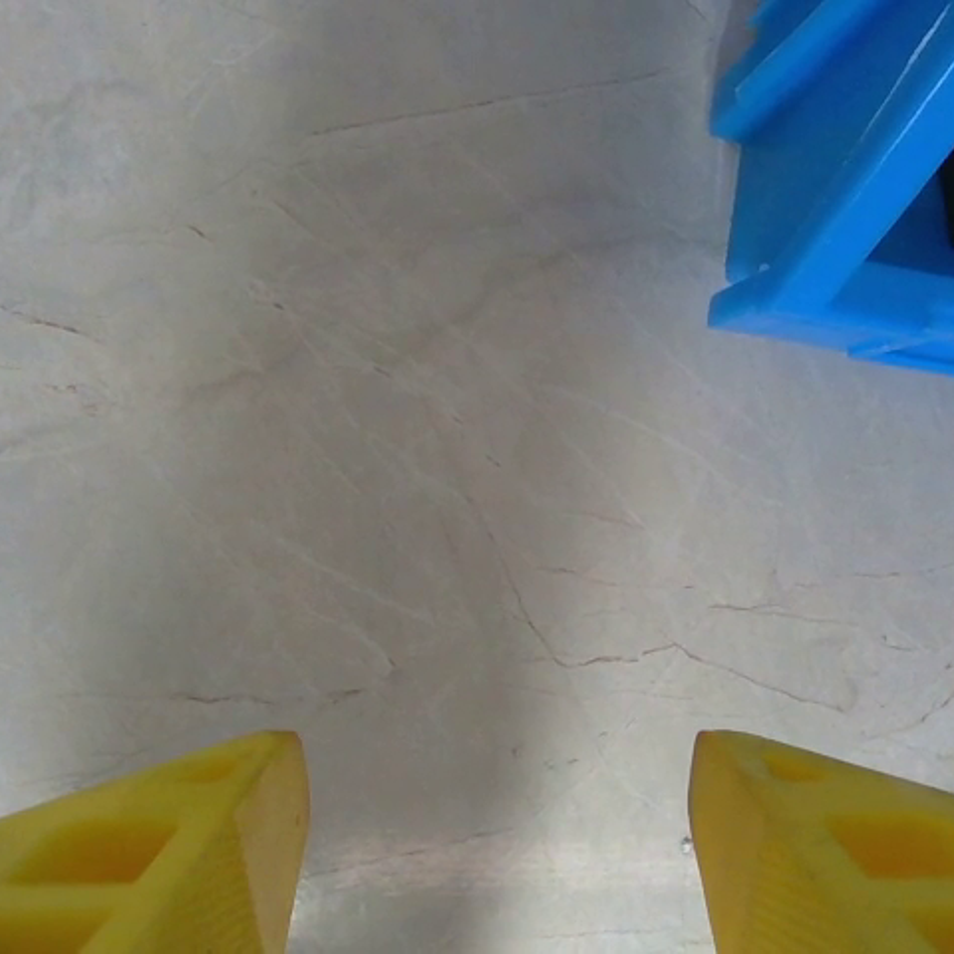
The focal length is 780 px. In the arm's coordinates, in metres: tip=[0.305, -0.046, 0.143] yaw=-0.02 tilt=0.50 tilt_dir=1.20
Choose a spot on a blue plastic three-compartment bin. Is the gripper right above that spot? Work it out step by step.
Blue plastic three-compartment bin: pixel (849, 100)
Going straight down, the gripper lands at: (411, 612)
Offset right in the image: about 0.085 m
Offset up in the image: about 0.113 m
Image right, in the arm's axes = (cos(yaw), sin(yaw)) = (cos(-0.02), sin(-0.02)) = (1.000, -0.020)
Image up, in the arm's axes = (-sin(yaw), cos(yaw)) = (0.020, 1.000)
Move = offset right * image right + offset up * image up = 0.085 * (1.000, -0.020) + 0.113 * (0.020, 1.000) = (0.087, 0.111) m
Goal = tip + move = (0.305, -0.046) + (0.087, 0.111) = (0.392, 0.065) m
Distance to move = sqrt(0.087^2 + 0.111^2) = 0.141 m
Lined up (within 0.02 m)? 0.141 >= 0.02, so no
